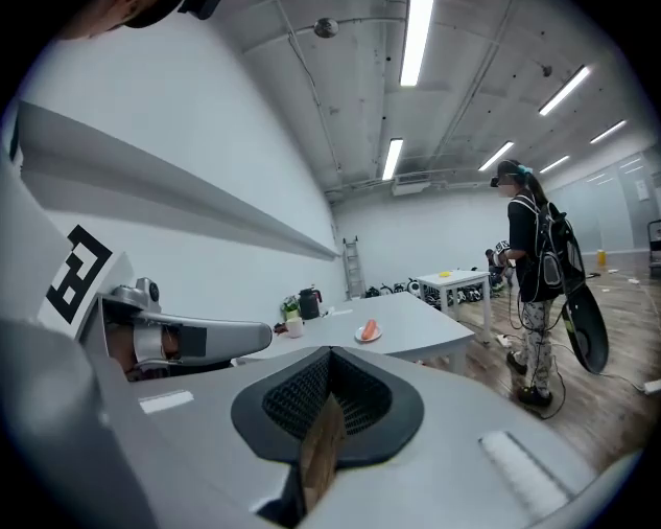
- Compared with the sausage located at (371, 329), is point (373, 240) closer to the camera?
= No.
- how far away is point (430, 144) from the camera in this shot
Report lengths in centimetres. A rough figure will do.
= 258
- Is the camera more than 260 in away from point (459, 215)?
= No.
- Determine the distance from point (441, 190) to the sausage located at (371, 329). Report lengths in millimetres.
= 4906
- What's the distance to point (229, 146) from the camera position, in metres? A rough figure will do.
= 0.62
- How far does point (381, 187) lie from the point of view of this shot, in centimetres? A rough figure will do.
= 413
